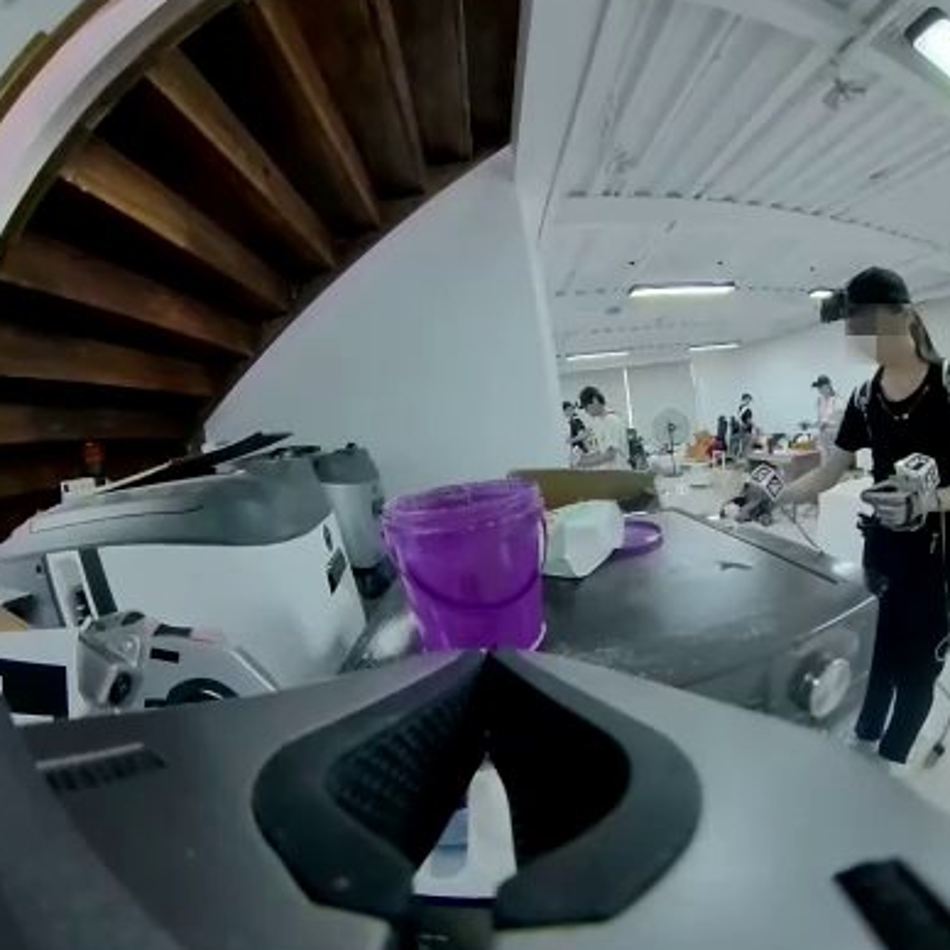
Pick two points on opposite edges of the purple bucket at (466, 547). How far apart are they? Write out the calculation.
Actual span ≈ 13.5 cm
Edges: (398, 567), (540, 563)
Span in the image = √((540 − 398)² + (567 − 563)²) = 142 px
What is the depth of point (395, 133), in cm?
106.8
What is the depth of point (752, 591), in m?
0.380
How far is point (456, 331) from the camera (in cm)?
162.8
